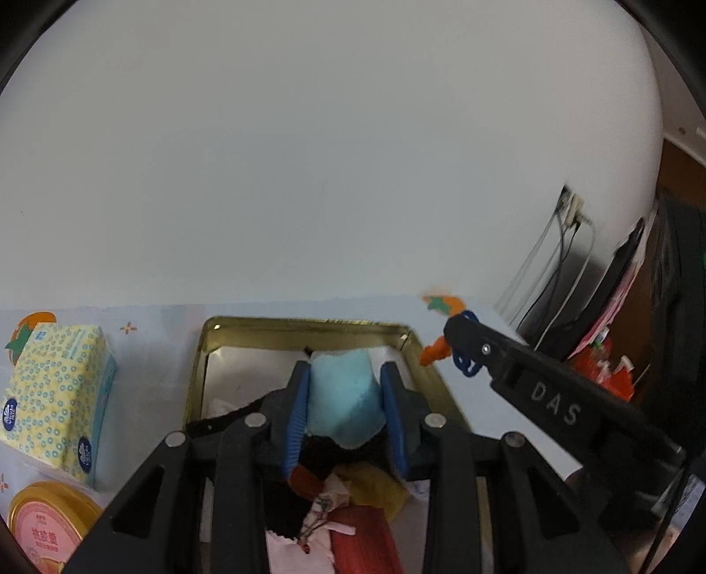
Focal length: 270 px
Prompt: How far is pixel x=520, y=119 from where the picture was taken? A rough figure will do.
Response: 261 millimeters

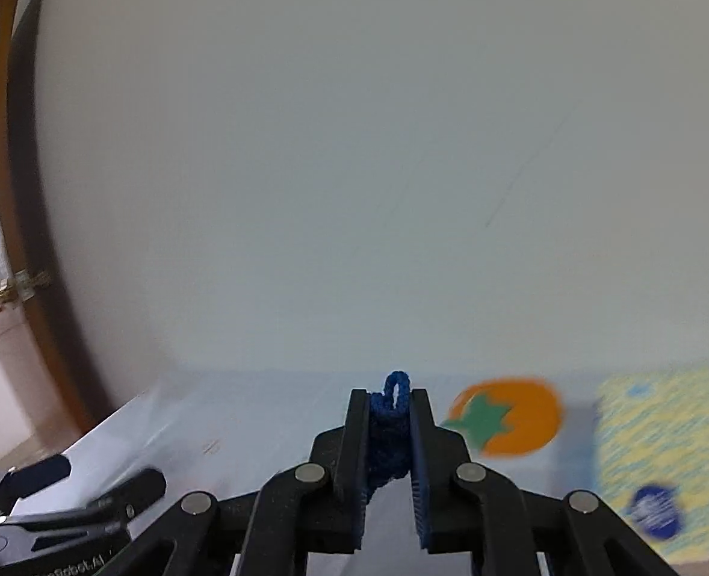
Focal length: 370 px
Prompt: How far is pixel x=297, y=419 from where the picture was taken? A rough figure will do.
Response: 361 millimeters

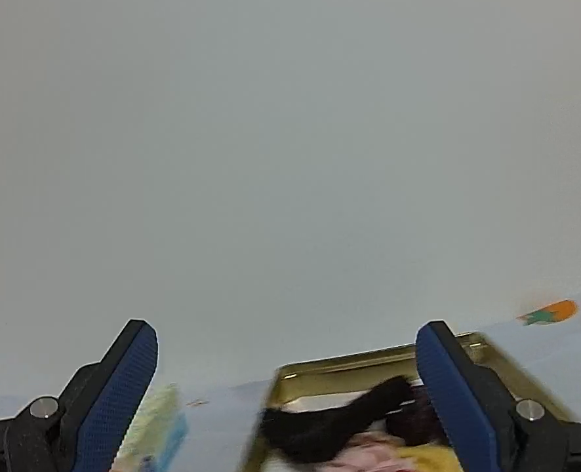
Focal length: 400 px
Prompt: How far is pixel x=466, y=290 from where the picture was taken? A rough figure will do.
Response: 561 millimeters

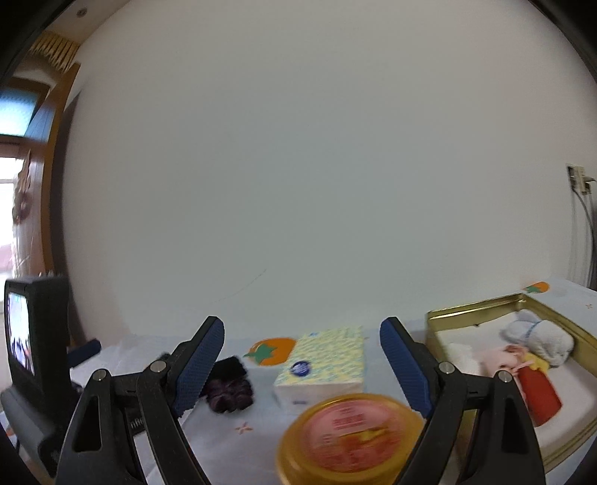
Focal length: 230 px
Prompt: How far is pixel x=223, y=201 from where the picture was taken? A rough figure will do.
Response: 396 millimeters

